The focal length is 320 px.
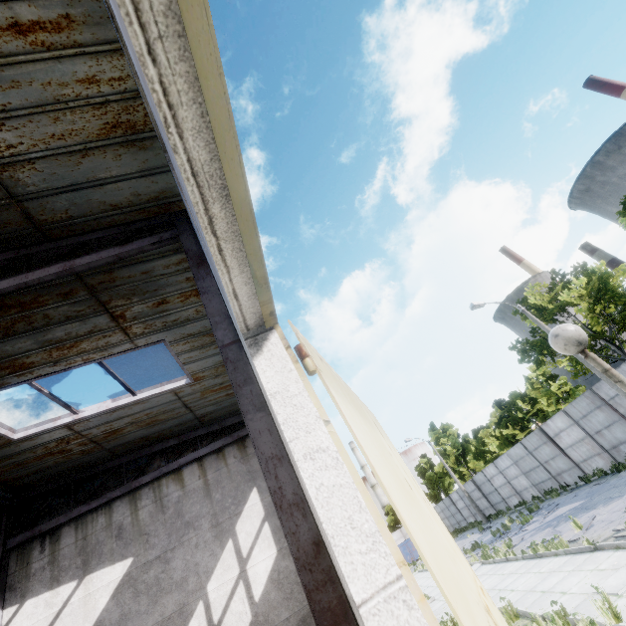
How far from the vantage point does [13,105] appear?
3.78 m

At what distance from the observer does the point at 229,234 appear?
1482mm

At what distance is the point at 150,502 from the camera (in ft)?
31.6

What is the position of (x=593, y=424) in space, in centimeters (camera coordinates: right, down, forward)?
(1636, 651, 1850)

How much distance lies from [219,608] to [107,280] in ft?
27.7

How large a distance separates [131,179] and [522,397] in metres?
35.7

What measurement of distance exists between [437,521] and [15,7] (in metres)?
6.54

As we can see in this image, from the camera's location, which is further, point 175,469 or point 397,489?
point 175,469

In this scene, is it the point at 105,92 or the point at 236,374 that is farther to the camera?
the point at 105,92

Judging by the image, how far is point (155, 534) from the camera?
9.09 m

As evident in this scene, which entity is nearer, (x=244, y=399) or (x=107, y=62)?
(x=244, y=399)

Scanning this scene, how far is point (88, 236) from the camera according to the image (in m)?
5.02

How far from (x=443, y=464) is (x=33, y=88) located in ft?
135

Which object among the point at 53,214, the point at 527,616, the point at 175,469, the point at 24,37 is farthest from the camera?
the point at 175,469

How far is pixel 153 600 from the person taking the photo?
818cm

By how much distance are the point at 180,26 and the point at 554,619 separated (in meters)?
9.40

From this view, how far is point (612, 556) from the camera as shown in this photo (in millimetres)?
8153

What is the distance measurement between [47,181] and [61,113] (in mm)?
965

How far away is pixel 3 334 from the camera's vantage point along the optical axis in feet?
19.2

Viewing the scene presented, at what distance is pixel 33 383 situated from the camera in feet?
23.0

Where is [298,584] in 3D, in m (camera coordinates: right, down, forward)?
(-0.39, 7.03, 8.23)

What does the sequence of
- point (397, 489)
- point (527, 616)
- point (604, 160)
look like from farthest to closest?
1. point (604, 160)
2. point (527, 616)
3. point (397, 489)

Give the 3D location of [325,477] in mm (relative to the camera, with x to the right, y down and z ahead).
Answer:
(58, 746, 1445)
